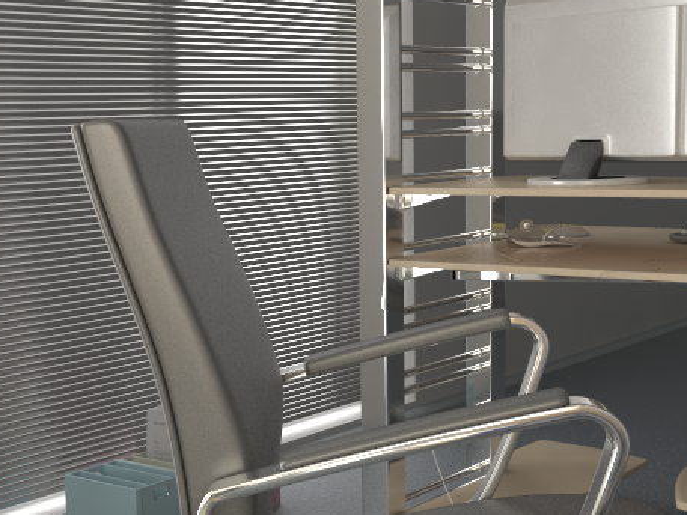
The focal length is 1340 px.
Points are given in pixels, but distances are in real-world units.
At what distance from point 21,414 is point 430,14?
2.15m

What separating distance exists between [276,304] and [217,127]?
0.61m

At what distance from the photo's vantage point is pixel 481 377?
135 inches

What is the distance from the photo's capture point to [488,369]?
3407mm

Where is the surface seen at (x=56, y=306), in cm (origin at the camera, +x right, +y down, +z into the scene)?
(-75, 13, 342)

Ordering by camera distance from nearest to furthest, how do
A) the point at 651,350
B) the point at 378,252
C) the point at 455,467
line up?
the point at 378,252 < the point at 455,467 < the point at 651,350

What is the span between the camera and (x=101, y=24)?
352 cm

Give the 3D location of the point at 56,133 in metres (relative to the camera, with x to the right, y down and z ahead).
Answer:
(-0.74, -0.32, 3.41)

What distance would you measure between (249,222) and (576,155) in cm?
141

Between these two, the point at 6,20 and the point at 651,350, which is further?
the point at 651,350

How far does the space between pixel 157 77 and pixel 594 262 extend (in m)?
1.44

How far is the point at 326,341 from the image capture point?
4409 mm

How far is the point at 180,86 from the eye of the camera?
378 centimetres

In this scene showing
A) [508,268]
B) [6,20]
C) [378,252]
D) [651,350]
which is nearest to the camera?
[508,268]

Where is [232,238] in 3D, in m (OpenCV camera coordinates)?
(-0.33, -0.06, 3.99)

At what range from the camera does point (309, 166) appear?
4.29m

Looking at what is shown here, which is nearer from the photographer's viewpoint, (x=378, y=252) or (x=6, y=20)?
(x=378, y=252)

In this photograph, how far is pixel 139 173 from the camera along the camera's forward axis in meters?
1.27

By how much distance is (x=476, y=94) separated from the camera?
3357 mm

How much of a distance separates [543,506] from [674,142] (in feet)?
4.03

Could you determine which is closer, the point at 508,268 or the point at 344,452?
the point at 344,452

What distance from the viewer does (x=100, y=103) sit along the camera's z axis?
3525 mm

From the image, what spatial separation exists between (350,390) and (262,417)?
10.1 feet
